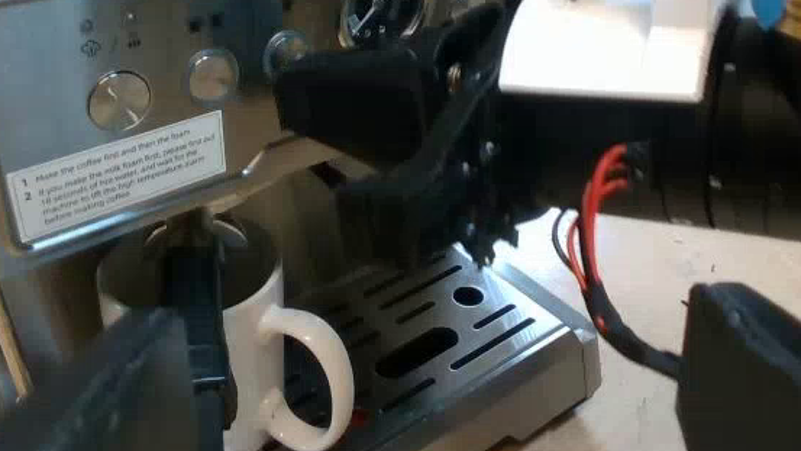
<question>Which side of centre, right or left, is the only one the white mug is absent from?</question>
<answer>Right.</answer>
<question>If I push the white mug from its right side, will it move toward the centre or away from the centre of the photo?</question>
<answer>Away from the centre.</answer>
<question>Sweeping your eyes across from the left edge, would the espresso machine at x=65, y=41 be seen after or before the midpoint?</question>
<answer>Before.</answer>
